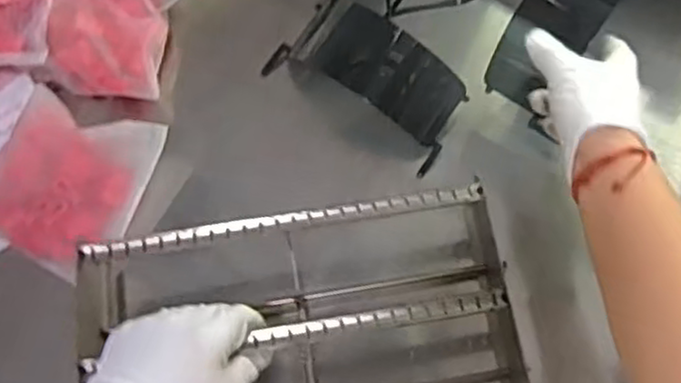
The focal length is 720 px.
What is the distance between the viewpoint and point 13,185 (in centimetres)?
60.8

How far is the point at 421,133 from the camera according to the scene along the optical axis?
642 mm

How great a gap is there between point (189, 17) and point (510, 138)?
0.331 metres

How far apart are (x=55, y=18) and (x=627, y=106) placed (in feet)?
1.593

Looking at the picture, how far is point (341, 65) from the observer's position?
0.621 m

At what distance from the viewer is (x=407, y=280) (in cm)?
57.1

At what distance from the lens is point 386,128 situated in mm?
638

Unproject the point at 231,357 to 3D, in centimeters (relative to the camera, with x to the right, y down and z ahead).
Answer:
(-7.3, 11.4, 48.7)

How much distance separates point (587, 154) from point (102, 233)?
0.389m

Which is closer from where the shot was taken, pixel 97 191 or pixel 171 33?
pixel 97 191

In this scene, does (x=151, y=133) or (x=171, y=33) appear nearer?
(x=151, y=133)

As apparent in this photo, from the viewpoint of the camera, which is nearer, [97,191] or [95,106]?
[97,191]

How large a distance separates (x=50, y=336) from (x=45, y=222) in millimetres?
91

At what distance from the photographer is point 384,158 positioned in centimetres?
63.2

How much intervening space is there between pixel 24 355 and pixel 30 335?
1.6 cm

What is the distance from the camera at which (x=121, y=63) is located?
666 millimetres

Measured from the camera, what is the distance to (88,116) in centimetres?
68.4

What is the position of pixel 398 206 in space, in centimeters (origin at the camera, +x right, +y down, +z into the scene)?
(4.6, 1.3, 54.5)

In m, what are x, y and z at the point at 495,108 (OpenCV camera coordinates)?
(0.147, -0.076, 0.668)

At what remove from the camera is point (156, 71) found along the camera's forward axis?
673mm

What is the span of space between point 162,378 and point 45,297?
198 mm
